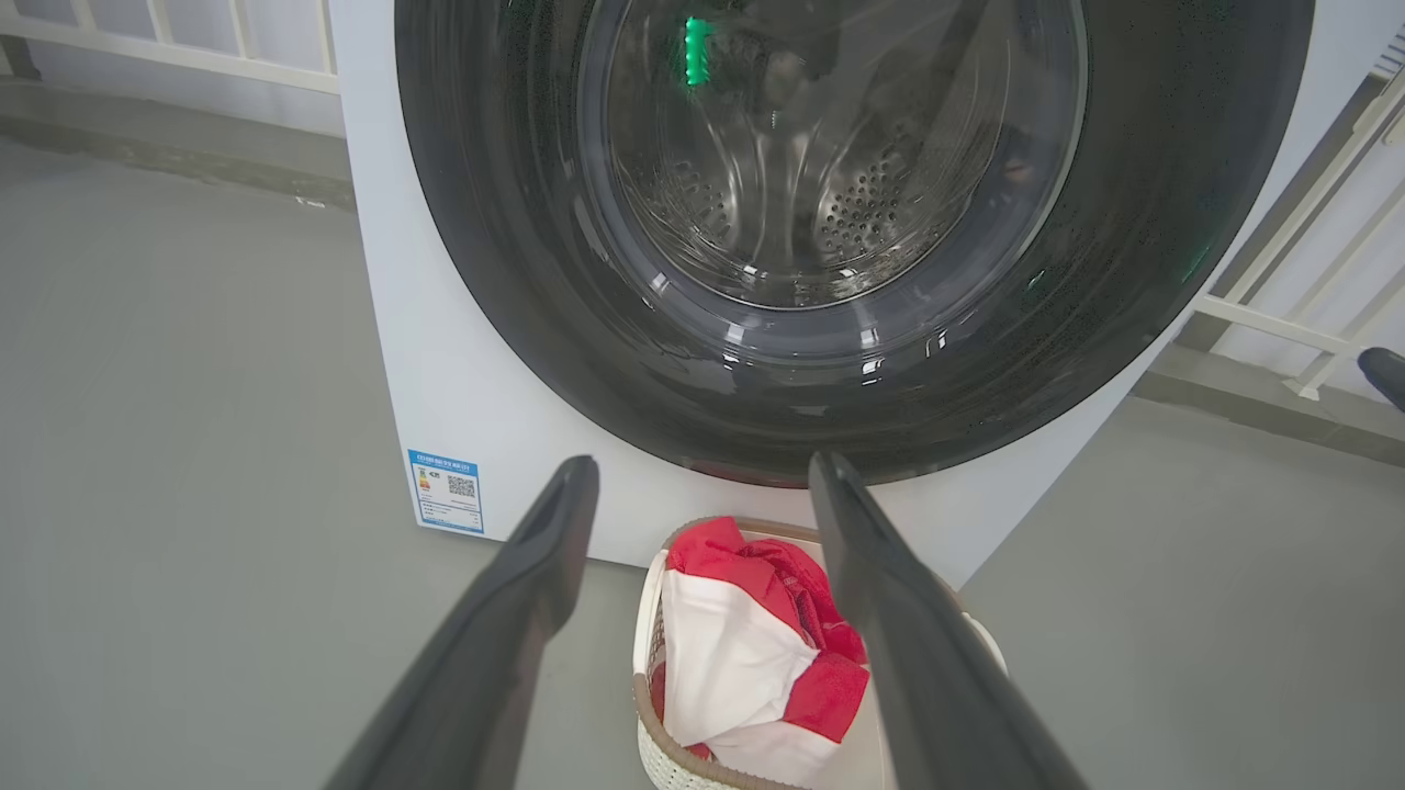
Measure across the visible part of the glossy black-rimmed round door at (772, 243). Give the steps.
Actual span ≈ 47.4 cm
Edge pixels: (446, 243), (1227, 243)
Apparent span = 1227 - 446 = 781 px
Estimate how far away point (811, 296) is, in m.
0.412
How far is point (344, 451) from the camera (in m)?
0.593
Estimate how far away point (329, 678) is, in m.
0.430
